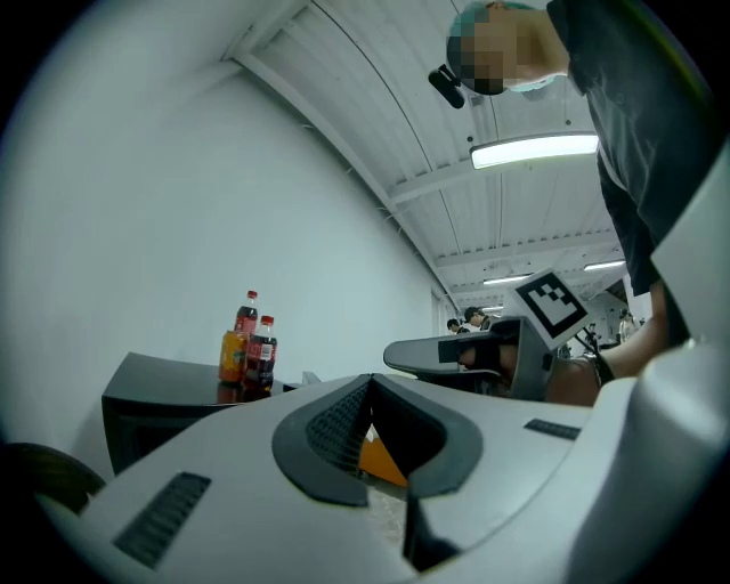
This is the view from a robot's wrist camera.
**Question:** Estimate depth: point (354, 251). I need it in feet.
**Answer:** 5.0 feet from the camera.

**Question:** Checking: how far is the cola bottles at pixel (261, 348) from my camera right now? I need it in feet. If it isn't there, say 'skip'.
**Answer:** Somewhere near 1.0 feet.

